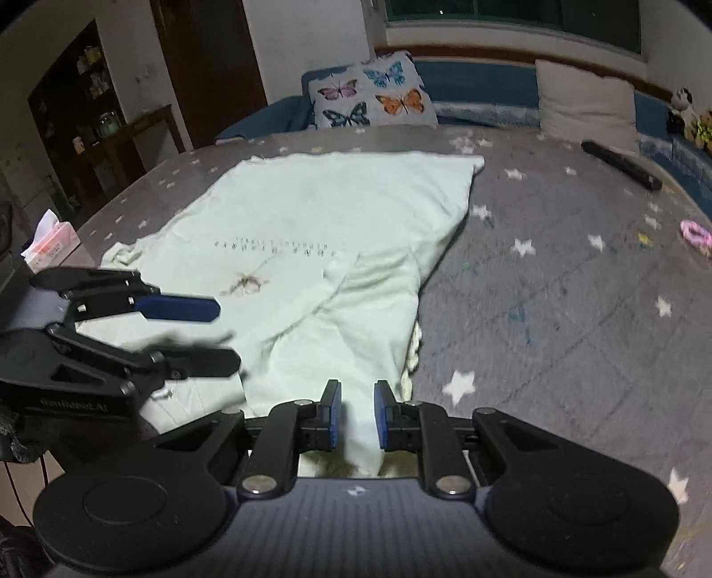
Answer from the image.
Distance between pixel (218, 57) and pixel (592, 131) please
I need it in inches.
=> 96.1
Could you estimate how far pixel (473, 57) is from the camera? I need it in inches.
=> 59.8
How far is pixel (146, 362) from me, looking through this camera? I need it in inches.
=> 5.3
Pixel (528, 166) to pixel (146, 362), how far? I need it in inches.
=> 18.5
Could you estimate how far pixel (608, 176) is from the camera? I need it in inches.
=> 13.8
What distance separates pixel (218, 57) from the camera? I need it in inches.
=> 68.2
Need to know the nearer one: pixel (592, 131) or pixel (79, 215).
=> pixel (592, 131)
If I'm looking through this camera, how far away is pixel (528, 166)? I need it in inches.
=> 14.9
